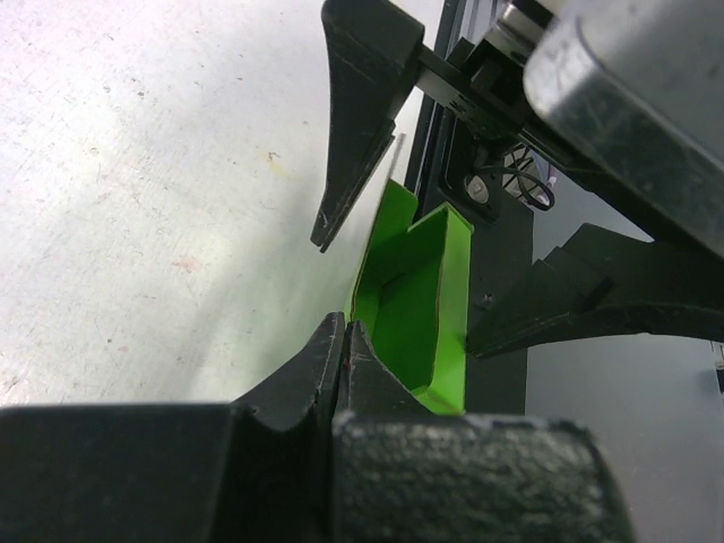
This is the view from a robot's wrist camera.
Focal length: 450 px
What distance separates the point at [43, 256] from the camera, in inches? Number only.
8.2
What depth does the camera see the point at [508, 403] at, in inches? Number only.
13.6
Is the point at [705, 294] or the point at [291, 145] the nearer one?
point at [705, 294]
Depth comparison between the point at [638, 438] and the point at [121, 113]: which is farther?
point at [638, 438]
Give me the depth of the point at [434, 134]. I need it in inches. Number only.
16.0
